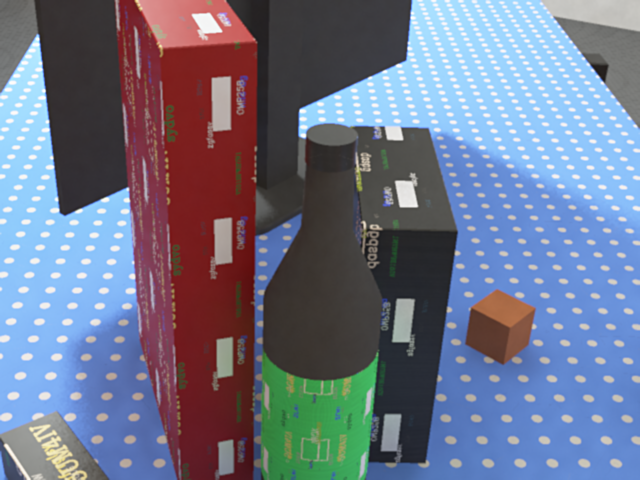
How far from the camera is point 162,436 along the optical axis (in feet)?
2.47

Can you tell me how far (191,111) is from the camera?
0.54 m

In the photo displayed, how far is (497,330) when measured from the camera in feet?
2.75

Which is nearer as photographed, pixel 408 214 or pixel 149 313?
pixel 408 214

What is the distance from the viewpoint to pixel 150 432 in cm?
75.6

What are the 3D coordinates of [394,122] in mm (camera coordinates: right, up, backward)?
(101, 159, -1282)

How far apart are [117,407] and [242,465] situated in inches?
5.39

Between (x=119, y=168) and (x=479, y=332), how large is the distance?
1.246 ft

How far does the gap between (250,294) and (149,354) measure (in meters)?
0.20

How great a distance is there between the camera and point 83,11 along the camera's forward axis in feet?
2.70

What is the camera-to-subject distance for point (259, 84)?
3.365 ft

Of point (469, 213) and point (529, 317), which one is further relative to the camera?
point (469, 213)

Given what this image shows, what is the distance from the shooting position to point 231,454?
2.273 feet

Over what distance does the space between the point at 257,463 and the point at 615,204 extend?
58.9 centimetres

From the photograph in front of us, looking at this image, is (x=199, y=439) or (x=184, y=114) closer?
(x=184, y=114)

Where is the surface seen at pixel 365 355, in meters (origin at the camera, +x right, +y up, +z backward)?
(0.029, -0.072, -0.593)

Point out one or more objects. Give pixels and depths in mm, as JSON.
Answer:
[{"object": "box", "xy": [406, 278], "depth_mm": 646}]

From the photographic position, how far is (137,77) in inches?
24.60
